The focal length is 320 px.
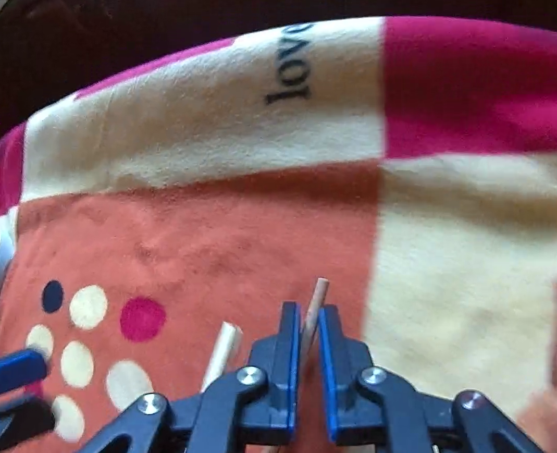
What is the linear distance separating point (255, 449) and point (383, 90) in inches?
7.15

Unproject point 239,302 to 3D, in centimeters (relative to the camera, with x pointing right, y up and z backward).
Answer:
(-1.9, -3.7, -15.2)

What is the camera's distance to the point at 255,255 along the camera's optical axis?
0.161m

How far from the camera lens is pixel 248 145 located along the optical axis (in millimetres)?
174

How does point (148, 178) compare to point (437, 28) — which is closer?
point (437, 28)

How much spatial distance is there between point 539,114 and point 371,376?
0.486ft

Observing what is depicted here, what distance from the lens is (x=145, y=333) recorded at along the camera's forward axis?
15.9 cm

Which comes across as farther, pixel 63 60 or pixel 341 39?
pixel 63 60

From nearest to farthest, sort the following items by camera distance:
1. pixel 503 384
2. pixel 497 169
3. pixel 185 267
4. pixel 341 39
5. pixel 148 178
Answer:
pixel 503 384 < pixel 497 169 < pixel 341 39 < pixel 185 267 < pixel 148 178

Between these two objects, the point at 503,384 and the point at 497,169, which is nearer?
the point at 503,384

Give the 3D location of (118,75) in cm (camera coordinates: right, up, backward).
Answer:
(-12.7, 11.7, -20.7)

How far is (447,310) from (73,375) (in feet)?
0.732

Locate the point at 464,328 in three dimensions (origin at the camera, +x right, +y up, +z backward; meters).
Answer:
(0.078, -0.043, -0.114)

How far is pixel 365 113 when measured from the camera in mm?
151

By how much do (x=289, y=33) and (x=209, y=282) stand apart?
0.143 m

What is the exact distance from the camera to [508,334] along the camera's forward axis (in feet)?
0.343

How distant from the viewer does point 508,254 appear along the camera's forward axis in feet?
0.389

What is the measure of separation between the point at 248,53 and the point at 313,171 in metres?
0.079

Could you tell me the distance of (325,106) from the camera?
6.20 inches

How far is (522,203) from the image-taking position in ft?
0.384

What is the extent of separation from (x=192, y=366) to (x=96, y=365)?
0.075 metres

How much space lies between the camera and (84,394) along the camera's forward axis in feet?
0.506

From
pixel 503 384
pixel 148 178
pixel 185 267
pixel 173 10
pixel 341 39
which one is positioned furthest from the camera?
pixel 173 10
